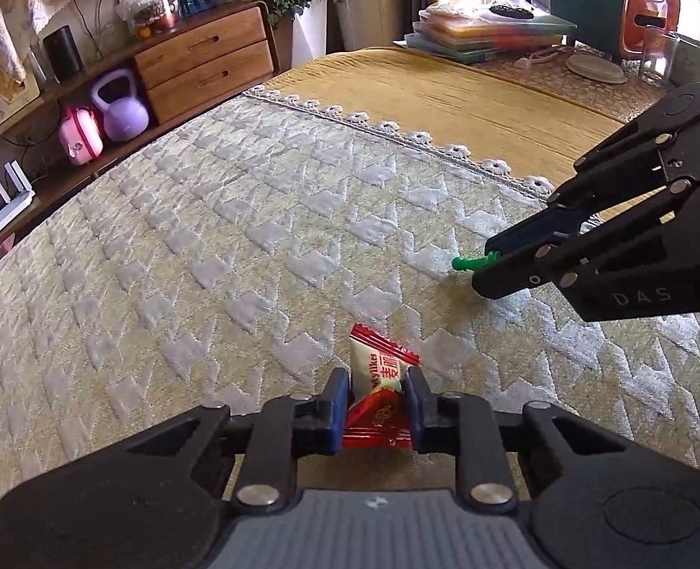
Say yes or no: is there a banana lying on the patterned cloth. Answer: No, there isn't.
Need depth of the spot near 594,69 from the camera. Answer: ~37 cm
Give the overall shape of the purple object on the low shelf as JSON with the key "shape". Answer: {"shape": "kettlebell"}
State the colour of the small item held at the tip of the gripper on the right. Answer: The small item is green.
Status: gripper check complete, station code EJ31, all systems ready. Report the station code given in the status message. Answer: The station code is EJ31.
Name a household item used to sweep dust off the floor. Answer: A broom
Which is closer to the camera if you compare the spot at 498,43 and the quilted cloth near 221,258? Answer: The quilted cloth near 221,258
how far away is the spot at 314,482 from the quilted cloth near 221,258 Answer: ~15 cm
